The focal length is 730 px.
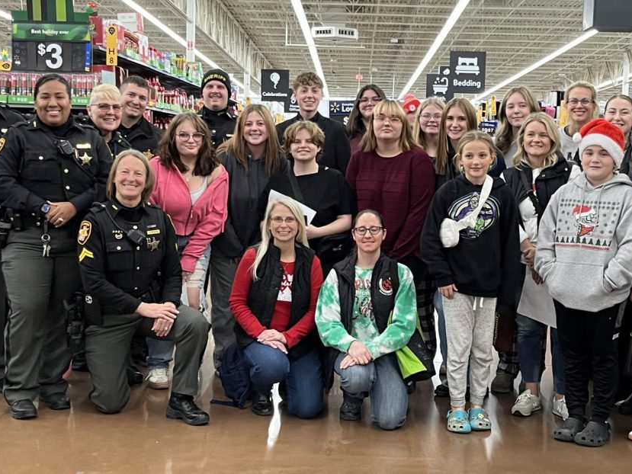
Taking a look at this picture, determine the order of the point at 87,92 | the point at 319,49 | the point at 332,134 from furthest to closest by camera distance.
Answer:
the point at 319,49 > the point at 87,92 > the point at 332,134

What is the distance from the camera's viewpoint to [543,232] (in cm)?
345

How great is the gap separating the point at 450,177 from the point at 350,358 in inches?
46.3

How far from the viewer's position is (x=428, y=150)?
432cm

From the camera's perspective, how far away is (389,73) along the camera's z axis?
32.6 meters

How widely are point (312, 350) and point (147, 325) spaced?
0.86m

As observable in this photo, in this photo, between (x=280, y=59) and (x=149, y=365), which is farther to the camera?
(x=280, y=59)

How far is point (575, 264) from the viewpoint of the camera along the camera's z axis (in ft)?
10.7

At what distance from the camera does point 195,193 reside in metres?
4.13

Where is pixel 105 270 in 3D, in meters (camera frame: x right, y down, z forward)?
(-1.04, 0.16, 3.71)

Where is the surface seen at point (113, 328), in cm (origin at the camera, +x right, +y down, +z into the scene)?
(-103, 47, 383)

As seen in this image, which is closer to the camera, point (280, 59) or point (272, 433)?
point (272, 433)

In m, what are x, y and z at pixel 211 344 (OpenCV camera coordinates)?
(-0.76, 0.79, 5.41)

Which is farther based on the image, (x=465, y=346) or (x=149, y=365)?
(x=149, y=365)

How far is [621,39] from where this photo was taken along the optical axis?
21.9 meters

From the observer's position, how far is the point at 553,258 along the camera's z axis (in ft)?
11.1

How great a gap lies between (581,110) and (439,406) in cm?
189

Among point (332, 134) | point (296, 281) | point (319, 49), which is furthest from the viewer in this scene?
point (319, 49)

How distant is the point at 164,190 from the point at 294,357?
3.85 ft

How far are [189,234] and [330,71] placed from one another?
28912 millimetres

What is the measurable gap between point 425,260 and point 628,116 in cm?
166

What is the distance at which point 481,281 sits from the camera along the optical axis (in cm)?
350

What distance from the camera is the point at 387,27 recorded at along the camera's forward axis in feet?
73.7
